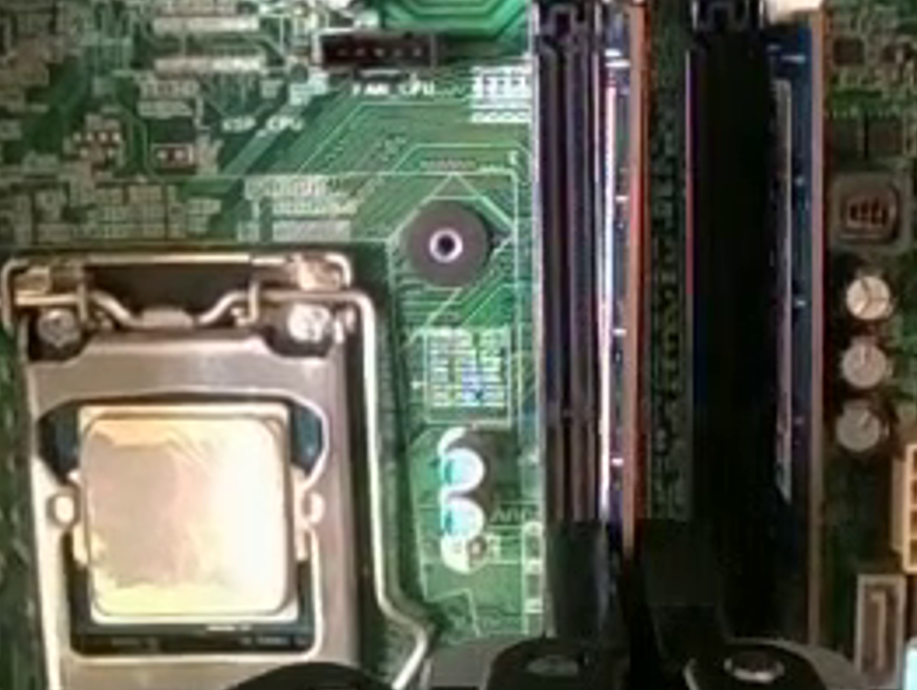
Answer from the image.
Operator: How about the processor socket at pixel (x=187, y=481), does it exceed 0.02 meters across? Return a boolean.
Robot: true
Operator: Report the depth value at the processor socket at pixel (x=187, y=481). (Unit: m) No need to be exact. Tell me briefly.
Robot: It's roughly 0.20 meters from the lens.
